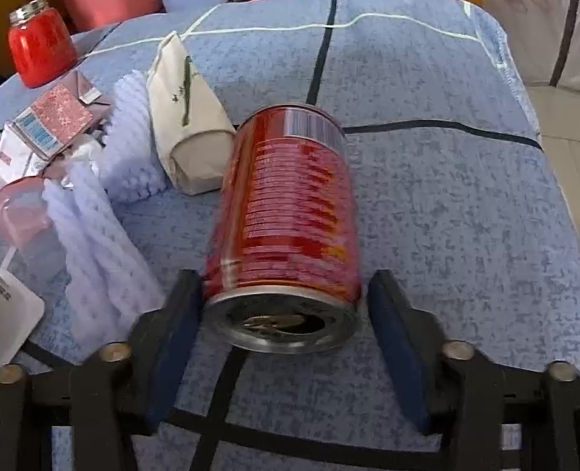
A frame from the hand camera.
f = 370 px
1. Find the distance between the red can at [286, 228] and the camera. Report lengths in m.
Roughly 0.104 m
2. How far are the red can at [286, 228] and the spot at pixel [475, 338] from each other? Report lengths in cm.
Roughly 7.8 cm
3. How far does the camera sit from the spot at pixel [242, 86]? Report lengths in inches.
Roughly 9.9 in
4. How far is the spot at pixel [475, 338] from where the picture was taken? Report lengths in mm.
Roughly 117 mm
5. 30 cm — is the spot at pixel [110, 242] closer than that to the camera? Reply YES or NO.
YES
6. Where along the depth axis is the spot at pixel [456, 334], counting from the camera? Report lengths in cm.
Roughly 12.0 cm
